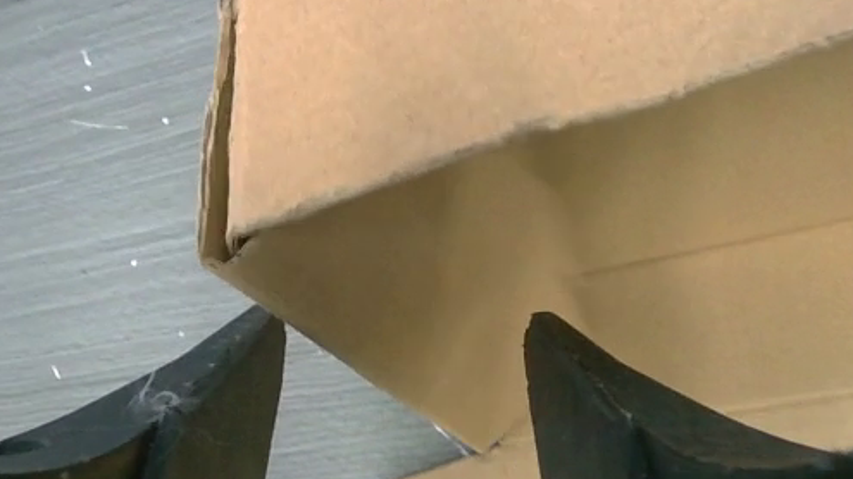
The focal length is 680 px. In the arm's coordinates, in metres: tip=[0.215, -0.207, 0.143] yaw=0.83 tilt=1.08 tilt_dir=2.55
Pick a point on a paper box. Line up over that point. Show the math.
Paper box: pixel (626, 85)
Going straight down, the gripper lands at: (491, 337)
Gap right in the image ≈ 0.049 m
Gap up in the image ≈ 0.028 m
Image right, in the arm's axes = (cos(yaw), sin(yaw)) = (cos(0.83), sin(0.83)) = (0.675, 0.738)
Image up, in the arm's axes = (-sin(yaw), cos(yaw)) = (-0.738, 0.675)
Move = gap right * image right + gap up * image up = 0.049 * (0.675, 0.738) + 0.028 * (-0.738, 0.675) = (0.012, 0.055) m
Goal = tip + move = (0.215, -0.207) + (0.012, 0.055) = (0.227, -0.152) m
Distance to move = sqrt(0.012^2 + 0.055^2) = 0.056 m
Lined up before moving (within 0.02 m)? 0.056 >= 0.02, so no
